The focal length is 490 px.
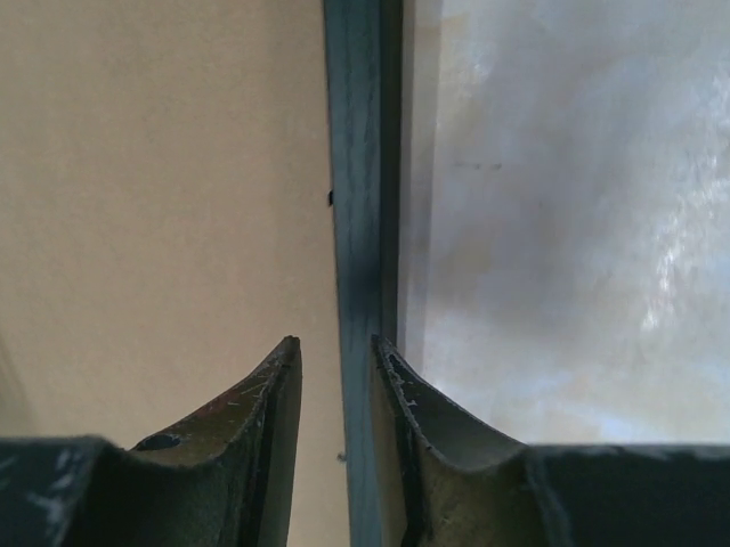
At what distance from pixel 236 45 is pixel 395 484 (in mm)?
124

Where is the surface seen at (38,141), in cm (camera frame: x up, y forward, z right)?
(5.3, 19.3, -13.2)

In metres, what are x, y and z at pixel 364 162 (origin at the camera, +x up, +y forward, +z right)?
(0.031, 0.139, 0.000)

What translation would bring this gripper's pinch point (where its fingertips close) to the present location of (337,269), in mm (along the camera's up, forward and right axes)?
(23, 12, 0)

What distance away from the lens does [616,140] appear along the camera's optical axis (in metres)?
0.118

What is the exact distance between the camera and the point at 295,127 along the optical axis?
14.7 centimetres

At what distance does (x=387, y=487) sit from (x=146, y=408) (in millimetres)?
209

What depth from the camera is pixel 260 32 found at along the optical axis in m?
0.137

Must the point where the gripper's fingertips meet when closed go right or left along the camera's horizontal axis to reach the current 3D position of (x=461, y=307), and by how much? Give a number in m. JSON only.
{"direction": "right", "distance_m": 0.040}

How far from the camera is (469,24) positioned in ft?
0.388

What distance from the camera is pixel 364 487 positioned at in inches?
8.26

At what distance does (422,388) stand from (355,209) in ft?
0.211

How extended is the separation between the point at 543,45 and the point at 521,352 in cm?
8.8

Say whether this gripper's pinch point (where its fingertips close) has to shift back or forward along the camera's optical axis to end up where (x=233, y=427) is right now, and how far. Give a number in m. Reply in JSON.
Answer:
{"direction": "back", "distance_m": 0.070}

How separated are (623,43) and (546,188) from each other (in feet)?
0.118

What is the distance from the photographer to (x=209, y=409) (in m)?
0.088

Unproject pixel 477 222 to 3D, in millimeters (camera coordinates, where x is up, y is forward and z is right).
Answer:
(14, 141, 32)

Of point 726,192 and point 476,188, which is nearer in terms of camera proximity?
point 726,192

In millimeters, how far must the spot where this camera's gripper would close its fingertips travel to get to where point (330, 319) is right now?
30

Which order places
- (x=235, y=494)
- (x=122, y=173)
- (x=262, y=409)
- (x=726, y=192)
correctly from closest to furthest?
1. (x=235, y=494)
2. (x=262, y=409)
3. (x=726, y=192)
4. (x=122, y=173)

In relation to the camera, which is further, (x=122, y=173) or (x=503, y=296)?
(x=122, y=173)

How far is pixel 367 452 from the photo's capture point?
19.7 centimetres

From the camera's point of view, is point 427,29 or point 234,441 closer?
point 234,441

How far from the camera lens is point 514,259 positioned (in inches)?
5.57

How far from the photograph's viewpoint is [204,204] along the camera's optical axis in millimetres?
175

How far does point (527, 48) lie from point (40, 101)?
175 mm

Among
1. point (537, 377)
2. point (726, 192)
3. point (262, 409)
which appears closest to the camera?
point (262, 409)
